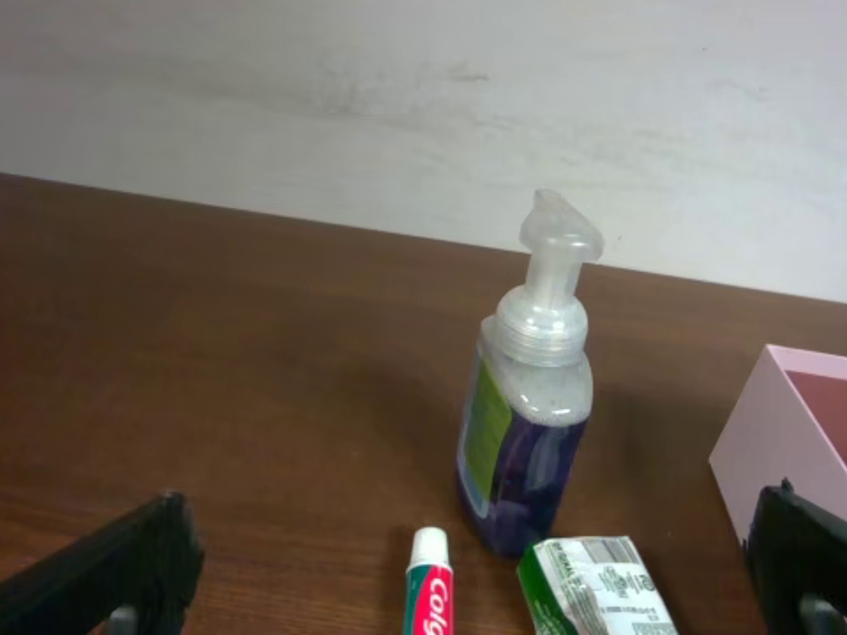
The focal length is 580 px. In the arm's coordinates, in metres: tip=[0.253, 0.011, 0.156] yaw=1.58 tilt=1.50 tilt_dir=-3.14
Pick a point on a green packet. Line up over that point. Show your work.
Green packet: pixel (592, 593)
Where the gripper would land: below the image
Gap right in the image ≈ 0.069 m
Gap up in the image ≈ 0.083 m
Image right, in the arm's axes = (cos(yaw), sin(yaw)) = (cos(1.58), sin(1.58)) = (-0.009, 1.000)
Image up, in the arm's axes = (-sin(yaw), cos(yaw)) = (-1.000, -0.009)
Move = gap right × image right + gap up × image up = 0.069 × (-0.009, 1.000) + 0.083 × (-1.000, -0.009) = (-0.084, 0.068) m
Target = tip + move = (0.253, 0.011) + (-0.084, 0.068) = (0.169, 0.079) m
Length of the move = √((-0.084)² + 0.068²) = 0.108 m
Lined up before the move (within 0.02 m)? 0.108 ≥ 0.02, so no
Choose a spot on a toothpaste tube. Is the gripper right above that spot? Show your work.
Toothpaste tube: pixel (427, 572)
Where the gripper would land: below the image
Gap right in the image ≈ 0.001 m
Gap up in the image ≈ 0.096 m
Image right, in the arm's axes = (cos(yaw), sin(yaw)) = (cos(1.58), sin(1.58)) = (-0.009, 1.000)
Image up, in the arm's axes = (-sin(yaw), cos(yaw)) = (-1.000, -0.009)
Move = gap right × image right + gap up × image up = 0.001 × (-0.009, 1.000) + 0.096 × (-1.000, -0.009) = (-0.096, 0.000) m
Target = tip + move = (0.253, 0.011) + (-0.096, 0.000) = (0.157, 0.011) m
Length of the move = √((-0.096)² + 0.000²) = 0.096 m
Lined up (within 0.02 m)? 0.096 ≥ 0.02, so no
